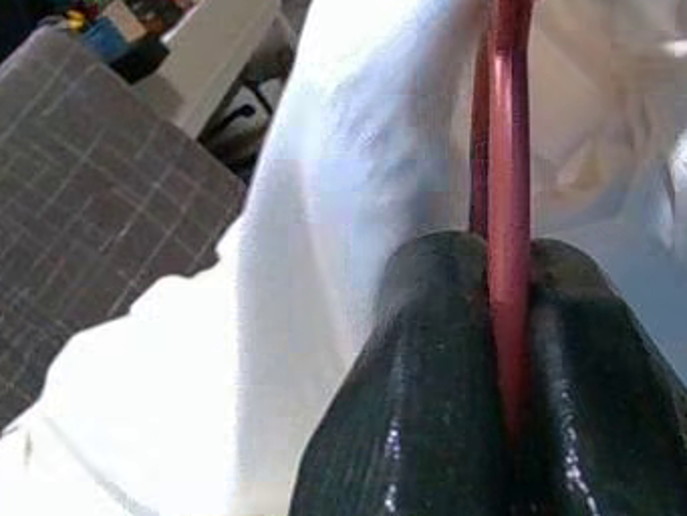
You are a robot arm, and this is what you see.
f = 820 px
Question: i need the depth for the spot at (75, 341)
Use a full sentence.
Answer: In camera coordinates, the spot at (75, 341) has a depth of 337 millimetres.

Question: Give me the range from the camera to the spot at (75, 297). Use a full sentence.
Answer: Along the camera's viewing axis, the spot at (75, 297) is 576 millimetres out.

Question: How far away does the spot at (170, 178) sit from the point where this was shot? Use a full sentence.
Answer: The spot at (170, 178) lies at roughly 596 millimetres from the camera.

Question: Depth estimate for the spot at (168, 234), please. Use a full sentence.
Answer: The camera sees the spot at (168, 234) at a depth of 595 millimetres.

Question: Tell me the distance from the camera to the spot at (9, 121). Use a full sentence.
Answer: The spot at (9, 121) appears at a camera distance of 578 millimetres.

Question: Can you tell if the spot at (45, 174) is closer to the camera than the spot at (623, 319)?
Answer: no

